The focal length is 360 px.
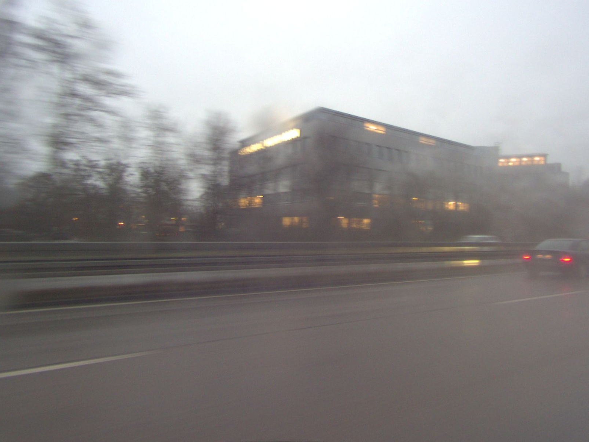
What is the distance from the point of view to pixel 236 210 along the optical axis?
96.7ft

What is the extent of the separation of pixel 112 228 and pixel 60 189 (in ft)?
28.0

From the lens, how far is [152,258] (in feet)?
28.7

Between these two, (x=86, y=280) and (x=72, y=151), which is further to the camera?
(x=72, y=151)

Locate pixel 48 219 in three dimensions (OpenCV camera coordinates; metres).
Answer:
(-16.05, -0.08, 23.23)

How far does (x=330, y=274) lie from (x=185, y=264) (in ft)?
14.3

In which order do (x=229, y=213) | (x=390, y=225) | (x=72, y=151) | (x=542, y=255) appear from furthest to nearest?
(x=390, y=225), (x=72, y=151), (x=229, y=213), (x=542, y=255)

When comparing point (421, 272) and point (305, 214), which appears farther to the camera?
point (305, 214)

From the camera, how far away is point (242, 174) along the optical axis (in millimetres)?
33358

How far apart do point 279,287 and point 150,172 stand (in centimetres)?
2861

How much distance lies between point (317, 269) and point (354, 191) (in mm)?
29638

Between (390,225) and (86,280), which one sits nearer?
(86,280)

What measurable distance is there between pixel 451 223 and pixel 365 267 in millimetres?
37696

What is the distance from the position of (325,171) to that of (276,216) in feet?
21.6

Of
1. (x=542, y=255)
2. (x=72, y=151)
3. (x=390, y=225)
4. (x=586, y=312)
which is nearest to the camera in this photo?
(x=586, y=312)

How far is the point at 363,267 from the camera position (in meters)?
13.5

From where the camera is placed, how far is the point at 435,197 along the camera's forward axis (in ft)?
154

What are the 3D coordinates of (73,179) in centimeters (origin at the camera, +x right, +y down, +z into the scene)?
(-1757, -317, 2831)

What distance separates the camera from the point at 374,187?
63.2 m

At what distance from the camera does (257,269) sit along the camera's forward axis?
10.2 metres

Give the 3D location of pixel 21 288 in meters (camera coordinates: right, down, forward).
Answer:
(-5.87, 1.39, 7.61)

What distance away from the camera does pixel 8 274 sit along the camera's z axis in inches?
286

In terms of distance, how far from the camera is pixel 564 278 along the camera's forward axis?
11.7 meters
